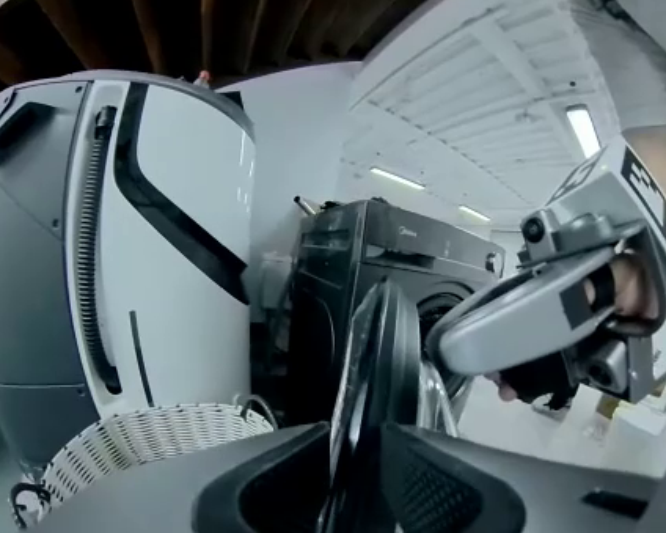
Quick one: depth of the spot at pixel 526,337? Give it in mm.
83 mm.
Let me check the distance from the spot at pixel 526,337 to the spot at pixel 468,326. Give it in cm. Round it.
3 cm.
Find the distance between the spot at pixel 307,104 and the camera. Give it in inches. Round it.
70 in.
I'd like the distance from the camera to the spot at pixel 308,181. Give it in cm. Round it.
192 cm.
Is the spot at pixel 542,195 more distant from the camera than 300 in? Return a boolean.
False
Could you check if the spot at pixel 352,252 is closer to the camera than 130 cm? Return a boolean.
True
